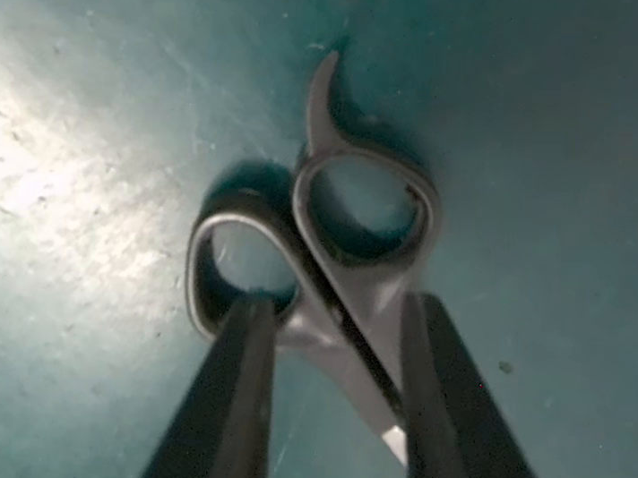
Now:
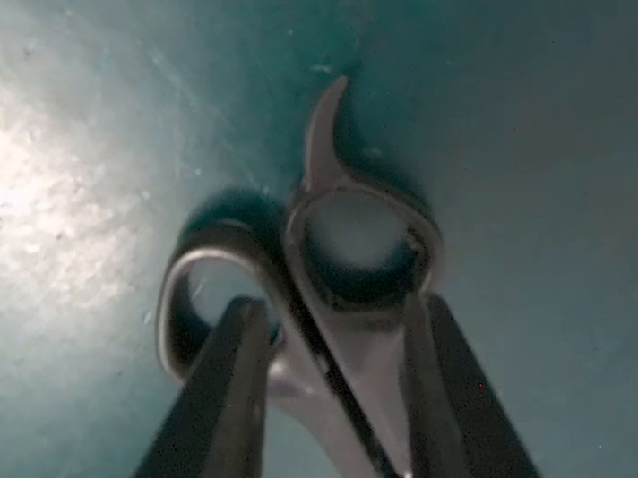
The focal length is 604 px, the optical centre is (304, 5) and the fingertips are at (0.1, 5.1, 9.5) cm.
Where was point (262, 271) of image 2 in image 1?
[276, 232]
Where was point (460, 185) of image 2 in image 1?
[452, 144]
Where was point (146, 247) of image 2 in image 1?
[173, 218]
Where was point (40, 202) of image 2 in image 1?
[77, 182]
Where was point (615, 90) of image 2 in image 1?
[592, 47]
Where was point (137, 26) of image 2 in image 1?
[149, 20]
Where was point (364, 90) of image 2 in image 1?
[355, 63]
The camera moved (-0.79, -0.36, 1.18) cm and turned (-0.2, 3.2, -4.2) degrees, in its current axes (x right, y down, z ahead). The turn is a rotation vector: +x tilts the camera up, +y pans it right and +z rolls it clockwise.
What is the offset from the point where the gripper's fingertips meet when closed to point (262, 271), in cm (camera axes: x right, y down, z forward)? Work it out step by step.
Match in image 1: (276, 232)
Lens distortion: small
Corrected for the turn = (276, 232) rotated by (0.2, -3.2, 4.2) degrees = (226, 227)
Shift in y = 227 - 271 = -44 px
Pixels from centre = 227 - 5 = 222 px
Depth = (focal length * move down - pixels from centre * move ahead) / shift = (604 * (-0.36) - 222 * 1.18) / (-44) = (-217.44 - 261.96) / (-44) = -479.4 / (-44) = 10.9 cm
Right of the camera ~ -0.8 cm
Down from the camera ~ 4.5 cm
From the fingertips = (right, down, depth) - fingertips = (-0.8, 4.5, 10.9) - (0.1, 5.1, 9.5) = (-0.9, -0.6, 1.4) cm
Would closing now pinch that exact spot? maybe
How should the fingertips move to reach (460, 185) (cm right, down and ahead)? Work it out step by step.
Match in image 1: (452, 144)
Lens distortion: small
Corrected for the turn = (452, 144) rotated by (0.2, -3.2, 4.2) degrees = (406, 149)
Shift in x = 406 - 460 = -54 px
Pixels from centre = 406 - 304 = 102 px
Depth = (focal length * move right - pixels from centre * move ahead) / shift = (604 * (-0.79) - 102 * 1.18) / (-54) = (-477.16 - 120.36) / (-54) = -597.52 / (-54) = 11.1 cm
Right of the camera ~ 2.9 cm
Down from the camera ~ 3.1 cm
From the fingertips = (right, down, depth) - fingertips = (2.9, 3.1, 11.1) - (0.1, 5.1, 9.5) = (2.8, -2.0, 1.6) cm
Would closing now pinch that exact spot? no
